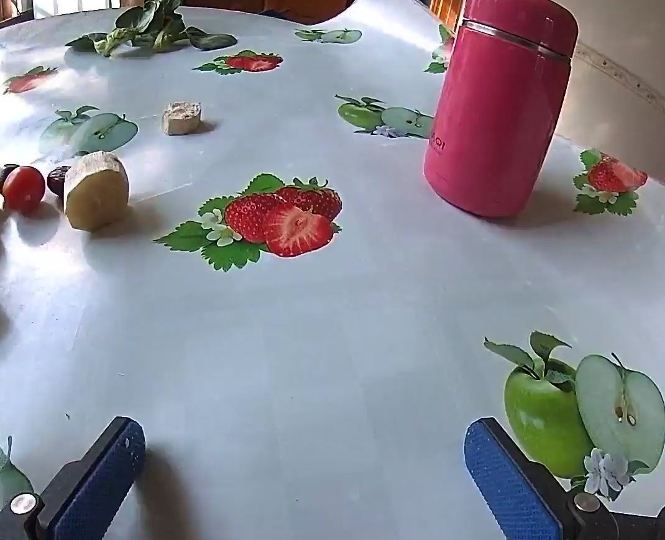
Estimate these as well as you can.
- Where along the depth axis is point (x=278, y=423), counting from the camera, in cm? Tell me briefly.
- 11.1 cm from the camera.
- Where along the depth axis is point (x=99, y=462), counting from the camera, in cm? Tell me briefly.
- 7.1 cm from the camera.
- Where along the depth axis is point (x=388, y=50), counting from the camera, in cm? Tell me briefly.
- 42.5 cm from the camera.
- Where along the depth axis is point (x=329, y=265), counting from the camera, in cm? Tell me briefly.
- 16.6 cm from the camera.
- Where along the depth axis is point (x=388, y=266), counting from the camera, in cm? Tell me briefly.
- 17.0 cm from the camera.
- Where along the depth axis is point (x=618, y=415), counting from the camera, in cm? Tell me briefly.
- 11.8 cm from the camera.
